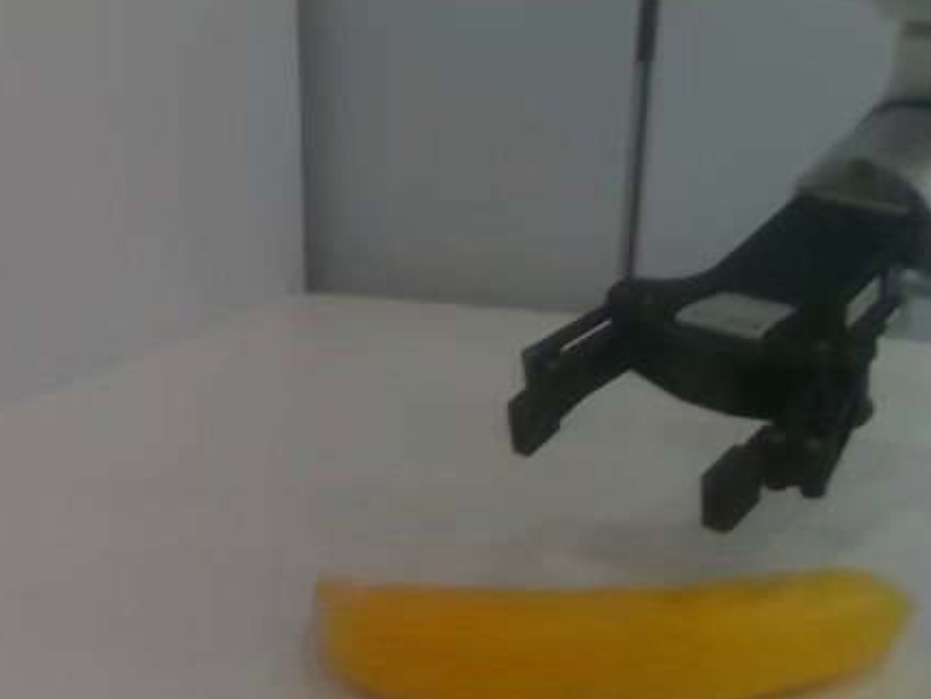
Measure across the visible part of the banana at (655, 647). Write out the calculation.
Physical size ≈ 17.9 cm
Edges: (323, 656), (898, 641)
Size in the image = sqrt((898 - 323)^2 + (656 - 641)^2) = 575 px
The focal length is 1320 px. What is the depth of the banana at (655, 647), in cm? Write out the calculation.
Distance from the camera = focal length * physical size / size in the image = 1320 * 17.9 / 575 = 41.1 cm
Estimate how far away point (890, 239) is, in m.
0.438
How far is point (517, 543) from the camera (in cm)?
52.3
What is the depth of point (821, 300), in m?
0.419
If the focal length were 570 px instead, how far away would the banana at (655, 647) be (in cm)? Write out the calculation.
Distance from the camera = focal length * physical size / size in the image = 570 * 17.9 / 575 = 17.7 cm
